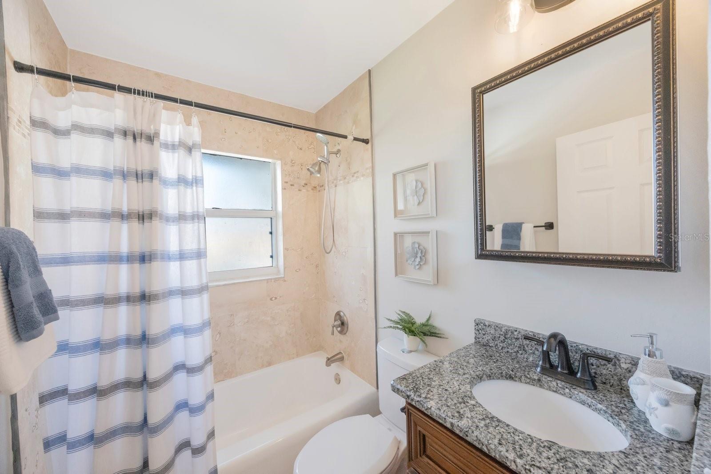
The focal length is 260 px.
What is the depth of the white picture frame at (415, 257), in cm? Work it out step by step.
Opposite edges: (416, 231), (416, 282)
Physical span ≈ 28.4 cm
Apparent span = 282 - 231 = 51 px
Distance from the camera = focal length · physical span / apparent span = 260 · 28.4 / 51 = 144.8 cm
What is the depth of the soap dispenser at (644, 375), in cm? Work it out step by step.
Opposite edges: (649, 332), (643, 411)
Physical span ≈ 20.9 cm
Apparent span = √((649 - 643)² + (411 - 332)²) = 79 px
Distance from the camera = focal length · physical span / apparent span = 260 · 20.9 / 79 = 68.8 cm
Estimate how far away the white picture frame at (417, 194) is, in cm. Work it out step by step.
Opposite edges: (417, 165), (417, 218)
Physical span ≈ 29.1 cm
Apparent span = 218 - 165 = 53 px
Distance from the camera = focal length · physical span / apparent span = 260 · 29.1 / 53 = 142.8 cm
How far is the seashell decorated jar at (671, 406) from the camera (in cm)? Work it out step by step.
Opposite edges: (670, 379), (670, 439)
Physical span ≈ 13.9 cm
Apparent span = 439 - 379 = 60 px
Distance from the camera = focal length · physical span / apparent span = 260 · 13.9 / 60 = 60.2 cm
